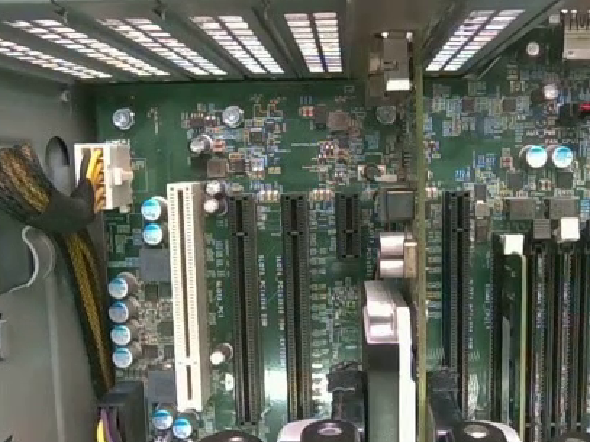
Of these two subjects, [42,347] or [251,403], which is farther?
[251,403]

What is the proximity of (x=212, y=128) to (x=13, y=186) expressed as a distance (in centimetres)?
8.0

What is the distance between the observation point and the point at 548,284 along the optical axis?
21.3cm

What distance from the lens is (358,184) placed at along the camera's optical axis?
0.719ft

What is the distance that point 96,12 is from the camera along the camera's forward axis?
0.397ft

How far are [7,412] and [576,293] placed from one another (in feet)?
0.658

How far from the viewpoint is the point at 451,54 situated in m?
0.169

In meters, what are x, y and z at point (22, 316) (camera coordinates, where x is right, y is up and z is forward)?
(-0.086, -0.030, 0.191)

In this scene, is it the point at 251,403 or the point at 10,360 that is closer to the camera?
the point at 10,360

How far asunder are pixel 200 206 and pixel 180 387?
0.069m

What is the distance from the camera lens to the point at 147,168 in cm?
22.7

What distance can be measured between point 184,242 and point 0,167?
7.1 centimetres

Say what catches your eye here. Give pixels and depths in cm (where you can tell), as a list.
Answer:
- motherboard [271, 136]: 22.1 cm
- gpu [387, 361]

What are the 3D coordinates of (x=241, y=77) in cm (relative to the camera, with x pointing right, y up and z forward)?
(-1.9, 5.3, 21.3)

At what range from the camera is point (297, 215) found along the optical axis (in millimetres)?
221

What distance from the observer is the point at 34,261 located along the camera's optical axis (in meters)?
0.189

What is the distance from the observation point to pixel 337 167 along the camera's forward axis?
0.219 m
